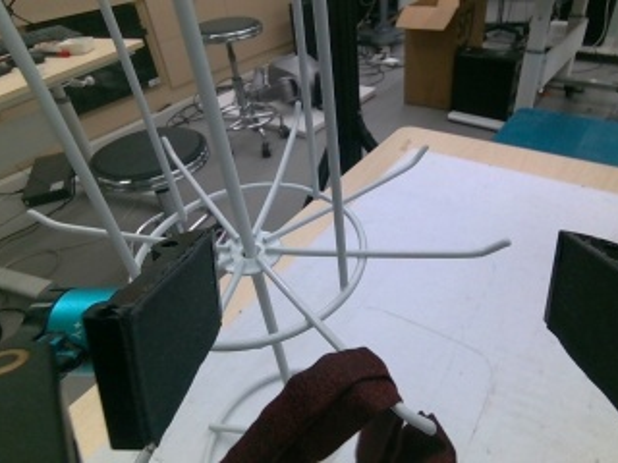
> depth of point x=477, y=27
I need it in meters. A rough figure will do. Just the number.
2.3
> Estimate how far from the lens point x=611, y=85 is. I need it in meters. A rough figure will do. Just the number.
2.2
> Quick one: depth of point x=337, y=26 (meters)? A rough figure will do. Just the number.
1.4
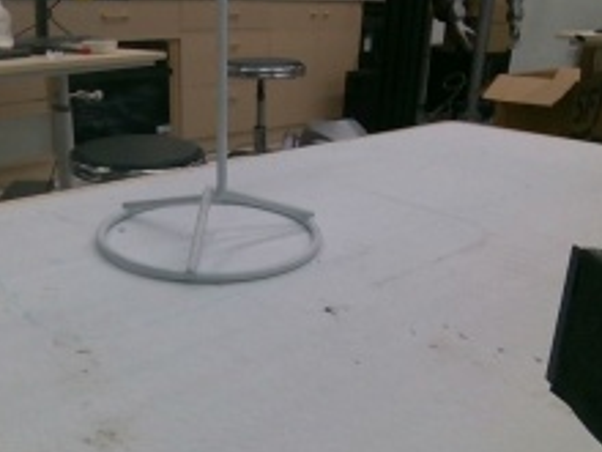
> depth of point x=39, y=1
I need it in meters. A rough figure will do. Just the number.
1.8
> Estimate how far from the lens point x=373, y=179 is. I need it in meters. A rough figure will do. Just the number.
0.5
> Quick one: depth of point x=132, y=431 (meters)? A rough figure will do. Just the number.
0.2
